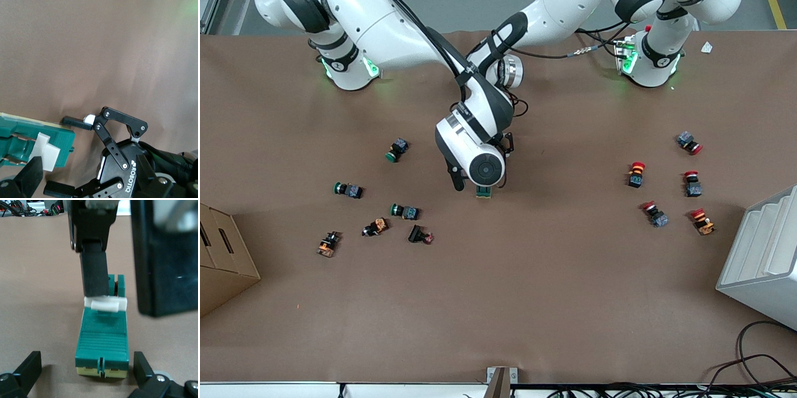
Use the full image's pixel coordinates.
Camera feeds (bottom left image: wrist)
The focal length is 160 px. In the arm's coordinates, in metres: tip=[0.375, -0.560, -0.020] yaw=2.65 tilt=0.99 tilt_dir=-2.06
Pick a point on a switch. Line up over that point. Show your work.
Switch: at (103, 340)
Where the gripper would land: (87, 361)
Gap right in the picture ≈ 0.016 m
Gap up in the picture ≈ -0.004 m
Picture right, in the arm's axes = (cos(yaw), sin(yaw)) = (cos(2.65), sin(2.65)) = (-0.882, 0.472)
Picture up, in the arm's axes = (-sin(yaw), cos(yaw)) = (-0.472, -0.882)
Move = gap right × picture right + gap up × picture up = 0.016 × (-0.882, 0.472) + (-0.004) × (-0.472, -0.882) = (-0.012, 0.011) m
Target = tip + move = (0.375, -0.560) + (-0.012, 0.011) = (0.363, -0.549) m
Distance to move = √((-0.012)² + 0.011²) = 0.016 m
Lined up before moving (within 0.02 m)? 0.016 < 0.02, so yes
